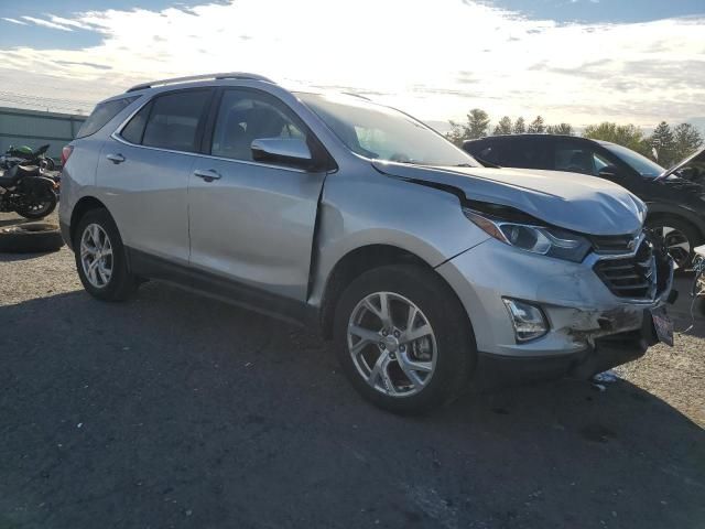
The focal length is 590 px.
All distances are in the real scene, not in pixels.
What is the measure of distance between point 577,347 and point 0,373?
133 inches

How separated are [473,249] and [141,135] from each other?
314cm

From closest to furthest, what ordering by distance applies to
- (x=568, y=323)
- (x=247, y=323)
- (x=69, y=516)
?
1. (x=69, y=516)
2. (x=568, y=323)
3. (x=247, y=323)

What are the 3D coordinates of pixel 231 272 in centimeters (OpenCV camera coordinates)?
(-81, 6, 396)

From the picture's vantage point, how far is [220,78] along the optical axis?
4344mm

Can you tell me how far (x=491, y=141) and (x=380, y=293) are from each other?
5667mm

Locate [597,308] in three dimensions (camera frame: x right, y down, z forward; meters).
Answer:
(1.17, 0.21, 2.83)

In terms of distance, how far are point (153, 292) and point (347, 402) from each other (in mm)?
2856

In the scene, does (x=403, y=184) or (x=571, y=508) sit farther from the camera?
(x=403, y=184)

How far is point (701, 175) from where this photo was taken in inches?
277

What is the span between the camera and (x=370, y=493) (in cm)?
262

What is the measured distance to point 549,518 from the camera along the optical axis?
2512 millimetres

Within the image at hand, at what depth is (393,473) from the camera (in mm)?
2775

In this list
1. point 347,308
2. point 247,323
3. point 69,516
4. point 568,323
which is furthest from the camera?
point 247,323

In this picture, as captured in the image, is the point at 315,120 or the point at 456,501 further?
the point at 315,120

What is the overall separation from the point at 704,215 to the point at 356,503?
20.6ft

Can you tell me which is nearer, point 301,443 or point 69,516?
point 69,516

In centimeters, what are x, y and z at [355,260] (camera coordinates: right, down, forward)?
(2, -2, 342)

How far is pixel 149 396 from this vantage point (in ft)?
11.3

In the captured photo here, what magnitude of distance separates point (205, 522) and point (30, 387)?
1762 mm

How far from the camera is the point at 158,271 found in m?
4.57

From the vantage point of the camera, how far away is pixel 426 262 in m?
3.06

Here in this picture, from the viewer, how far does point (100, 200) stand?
16.2 ft
